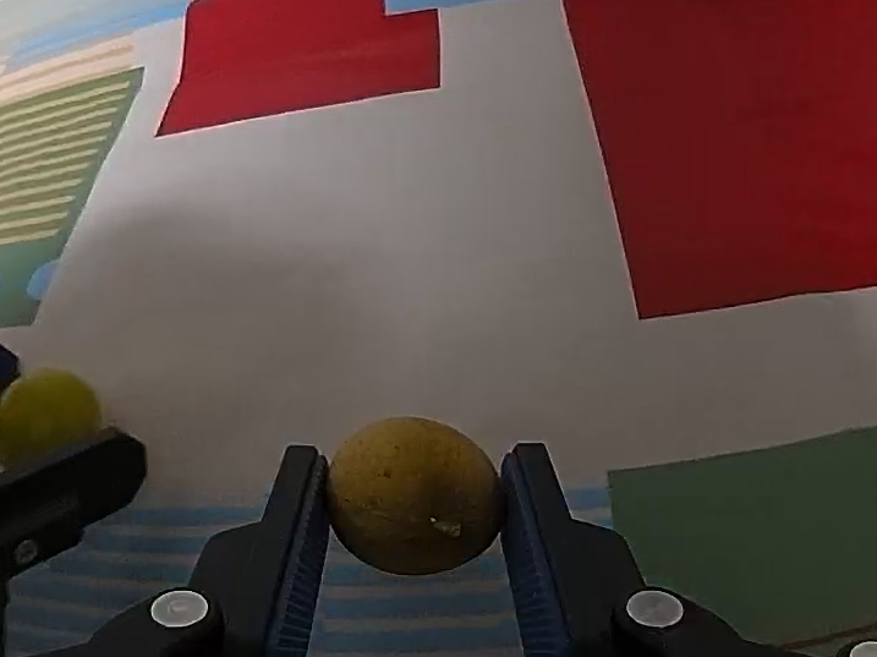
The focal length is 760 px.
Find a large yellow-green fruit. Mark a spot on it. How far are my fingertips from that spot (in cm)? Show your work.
Where the fingertips would meet: pixel (419, 470), depth ≈ 12.9 cm
Large yellow-green fruit: pixel (412, 494), depth ≈ 10.2 cm
Forward = object depth − fingertip depth = 10.2 − 12.9 = -2.7 cm
Right of the fingertips ≈ -0.1 cm
Down from the fingertips ≈ -0.4 cm
Distance = √(forward² + right² + down²) = √((-2.7)² + (-0.1)² + (-0.4)²) = 2.7 cm
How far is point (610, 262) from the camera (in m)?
0.181
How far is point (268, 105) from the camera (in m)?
0.259
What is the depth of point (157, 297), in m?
0.205
